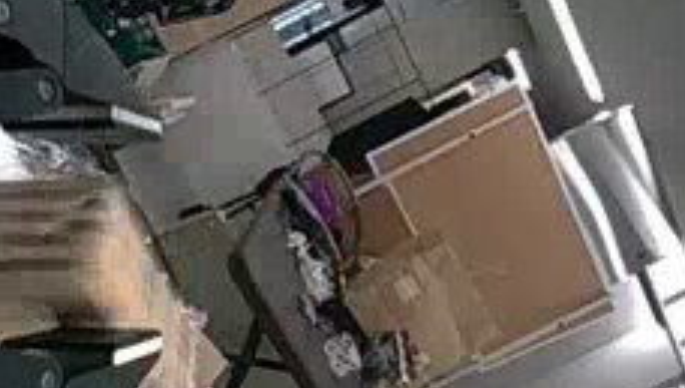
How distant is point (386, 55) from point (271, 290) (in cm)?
524.7

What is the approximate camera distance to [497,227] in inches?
139.54

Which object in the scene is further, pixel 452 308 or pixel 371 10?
pixel 371 10

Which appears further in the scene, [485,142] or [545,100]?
[545,100]

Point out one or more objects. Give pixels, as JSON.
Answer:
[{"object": "plaid box", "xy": [7, 260]}]

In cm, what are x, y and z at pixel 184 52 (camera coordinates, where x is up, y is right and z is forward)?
(67.1, -73.9, 328.9)

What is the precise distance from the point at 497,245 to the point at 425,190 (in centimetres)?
51.0

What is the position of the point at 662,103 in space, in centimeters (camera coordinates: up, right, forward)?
(59.0, 207.3, 403.2)

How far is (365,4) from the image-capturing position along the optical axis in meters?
6.77

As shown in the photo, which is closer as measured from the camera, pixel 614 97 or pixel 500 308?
pixel 500 308

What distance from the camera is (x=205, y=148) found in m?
3.31

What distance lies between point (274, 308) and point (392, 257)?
0.69 m

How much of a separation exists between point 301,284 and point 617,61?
149.18 inches

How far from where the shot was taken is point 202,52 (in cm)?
332.3

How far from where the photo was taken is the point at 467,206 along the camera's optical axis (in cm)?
353.3

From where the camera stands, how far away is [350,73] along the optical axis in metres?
6.31

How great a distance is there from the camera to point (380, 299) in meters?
1.82

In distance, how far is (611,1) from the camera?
4.17 metres
